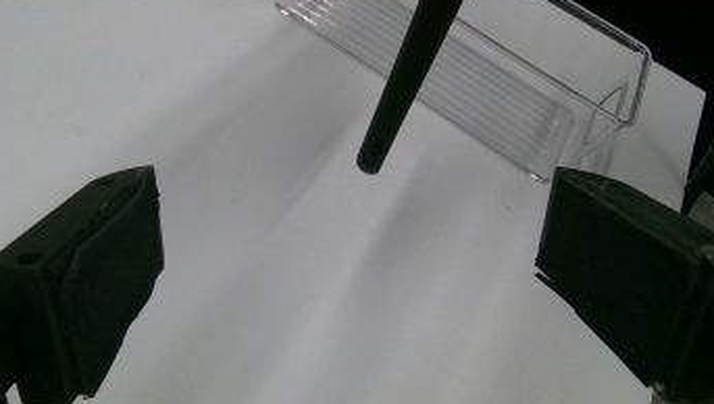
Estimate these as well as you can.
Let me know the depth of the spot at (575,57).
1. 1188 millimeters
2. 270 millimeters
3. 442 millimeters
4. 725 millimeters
3. 442 millimeters
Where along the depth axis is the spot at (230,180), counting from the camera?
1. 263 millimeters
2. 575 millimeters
1. 263 millimeters
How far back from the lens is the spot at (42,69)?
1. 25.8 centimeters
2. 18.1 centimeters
1. 25.8 centimeters
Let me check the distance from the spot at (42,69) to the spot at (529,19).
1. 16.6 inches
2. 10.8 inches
1. 16.6 inches
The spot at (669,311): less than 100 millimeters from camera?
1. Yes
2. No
1. Yes
